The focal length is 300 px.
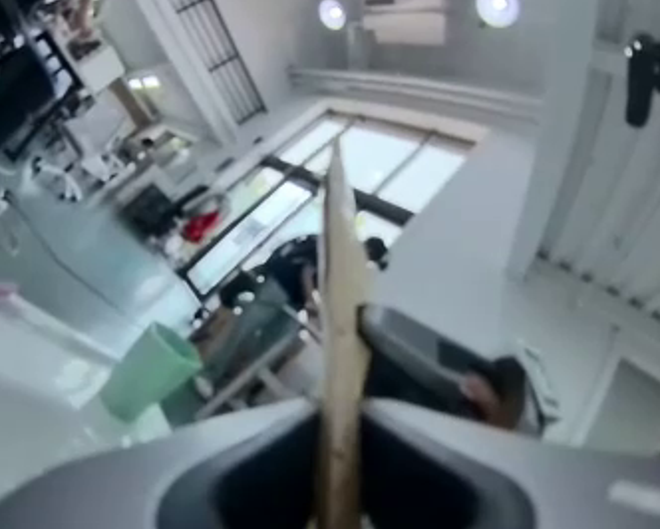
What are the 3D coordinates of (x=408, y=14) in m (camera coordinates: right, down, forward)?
(1.219, -3.922, 3.762)

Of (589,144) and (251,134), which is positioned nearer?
(589,144)

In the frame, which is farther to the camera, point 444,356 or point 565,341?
point 565,341

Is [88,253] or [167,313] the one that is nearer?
[88,253]

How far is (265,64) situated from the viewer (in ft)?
18.599

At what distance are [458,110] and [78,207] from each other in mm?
5100

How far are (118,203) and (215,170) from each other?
5.907ft

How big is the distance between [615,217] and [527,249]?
0.710 m

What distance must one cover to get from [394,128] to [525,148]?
2282 millimetres

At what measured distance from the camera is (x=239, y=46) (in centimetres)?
510.3

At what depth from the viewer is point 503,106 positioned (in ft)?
11.671

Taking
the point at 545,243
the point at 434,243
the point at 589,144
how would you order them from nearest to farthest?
the point at 589,144 < the point at 545,243 < the point at 434,243

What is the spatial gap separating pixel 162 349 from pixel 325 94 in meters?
6.644

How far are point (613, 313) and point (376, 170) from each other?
3.447 meters

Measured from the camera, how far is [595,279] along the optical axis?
6.785ft

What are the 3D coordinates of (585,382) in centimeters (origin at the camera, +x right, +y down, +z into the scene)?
(195.5, 93.5, 180.4)

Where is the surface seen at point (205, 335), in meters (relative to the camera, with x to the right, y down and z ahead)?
(-0.881, 0.505, 2.026)

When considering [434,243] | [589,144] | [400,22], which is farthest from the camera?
[400,22]

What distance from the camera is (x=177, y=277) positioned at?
4.002 m

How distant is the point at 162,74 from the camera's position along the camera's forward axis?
5.190 metres

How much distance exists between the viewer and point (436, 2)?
10.927ft

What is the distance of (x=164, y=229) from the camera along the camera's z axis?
166.89 inches

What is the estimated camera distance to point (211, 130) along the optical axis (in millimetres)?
5531
